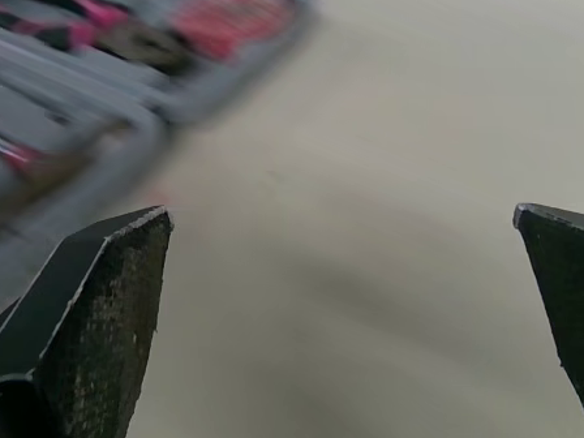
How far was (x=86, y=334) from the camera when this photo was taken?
2.52 inches

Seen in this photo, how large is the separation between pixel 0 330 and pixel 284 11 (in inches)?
9.77

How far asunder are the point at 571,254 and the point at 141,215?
73 millimetres

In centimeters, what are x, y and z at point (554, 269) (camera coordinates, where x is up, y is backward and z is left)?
(-0.9, -8.8, -4.6)

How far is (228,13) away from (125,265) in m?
0.221

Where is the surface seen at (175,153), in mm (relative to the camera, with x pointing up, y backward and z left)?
(30, -230, 53)

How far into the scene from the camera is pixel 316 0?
0.300 meters

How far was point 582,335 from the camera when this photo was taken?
8.0cm

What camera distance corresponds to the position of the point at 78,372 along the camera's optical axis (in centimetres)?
6.2

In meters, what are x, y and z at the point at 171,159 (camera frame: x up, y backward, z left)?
(0.027, -0.227, 0.054)

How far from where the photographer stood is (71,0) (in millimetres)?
284

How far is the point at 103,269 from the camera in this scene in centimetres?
7.0

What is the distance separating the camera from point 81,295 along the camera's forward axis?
0.208 ft

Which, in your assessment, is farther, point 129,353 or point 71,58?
point 71,58

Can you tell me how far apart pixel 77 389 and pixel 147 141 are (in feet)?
0.521

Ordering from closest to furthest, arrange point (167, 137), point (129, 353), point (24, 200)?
point (129, 353), point (24, 200), point (167, 137)

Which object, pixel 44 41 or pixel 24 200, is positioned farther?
pixel 44 41

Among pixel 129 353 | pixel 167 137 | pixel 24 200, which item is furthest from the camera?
pixel 167 137

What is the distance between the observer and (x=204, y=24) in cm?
25.8

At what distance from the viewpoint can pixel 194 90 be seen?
0.760ft

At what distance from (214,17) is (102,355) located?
23.2 centimetres

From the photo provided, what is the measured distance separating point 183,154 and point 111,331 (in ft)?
0.547

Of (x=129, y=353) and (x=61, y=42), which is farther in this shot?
(x=61, y=42)
